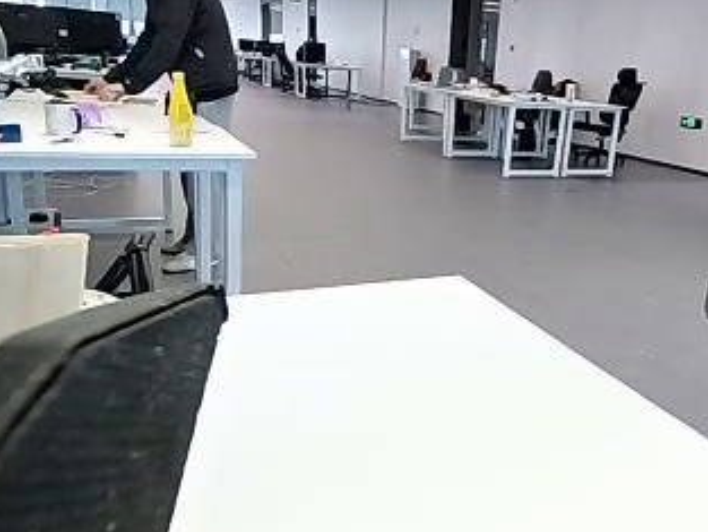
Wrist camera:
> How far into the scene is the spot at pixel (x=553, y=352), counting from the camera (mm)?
The depth is 687 mm.
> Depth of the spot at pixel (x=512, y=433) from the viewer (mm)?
I'd say 547 mm.
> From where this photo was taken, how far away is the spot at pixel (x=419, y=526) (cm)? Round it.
Roughly 44 cm from the viewpoint.
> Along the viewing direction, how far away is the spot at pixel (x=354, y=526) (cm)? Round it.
It's about 45 cm away.
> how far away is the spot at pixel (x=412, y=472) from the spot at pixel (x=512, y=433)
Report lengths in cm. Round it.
Estimated: 10 cm.
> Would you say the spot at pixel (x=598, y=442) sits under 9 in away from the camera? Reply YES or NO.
NO.
